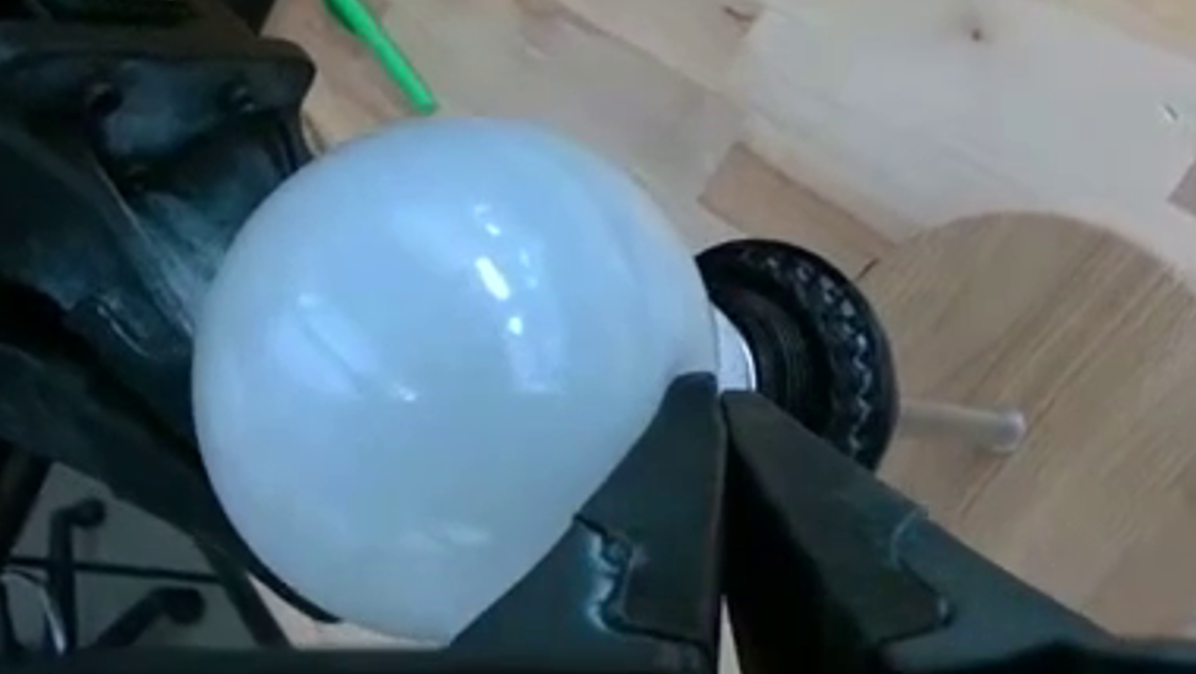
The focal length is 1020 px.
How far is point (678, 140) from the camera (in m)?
0.453
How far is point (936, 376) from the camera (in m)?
0.343
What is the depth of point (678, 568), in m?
0.067
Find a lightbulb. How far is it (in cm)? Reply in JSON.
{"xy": [457, 316], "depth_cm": 11.3}
